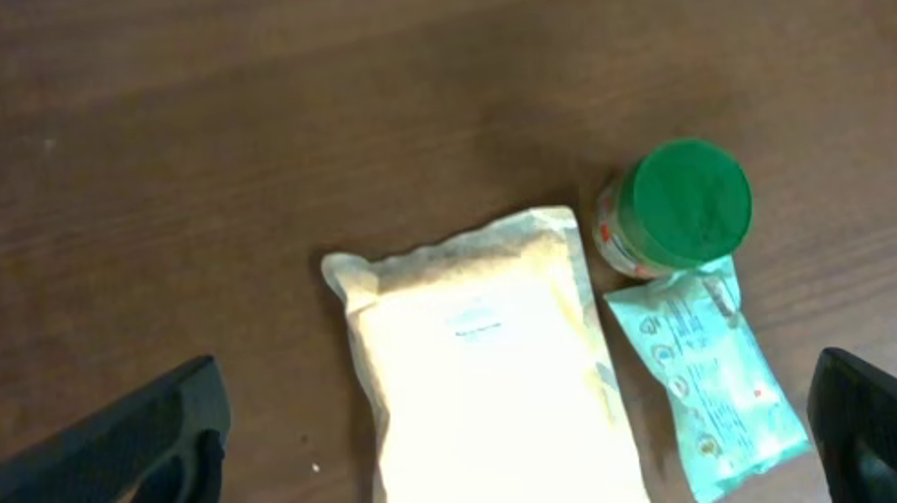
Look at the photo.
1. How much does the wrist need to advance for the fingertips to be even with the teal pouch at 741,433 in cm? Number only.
15.6
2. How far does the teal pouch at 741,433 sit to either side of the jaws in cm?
right: 12.1
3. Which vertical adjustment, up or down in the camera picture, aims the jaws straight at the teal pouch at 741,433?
down
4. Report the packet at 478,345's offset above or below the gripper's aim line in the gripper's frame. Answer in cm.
down: 15.4
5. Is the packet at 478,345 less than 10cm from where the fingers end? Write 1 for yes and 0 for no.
0
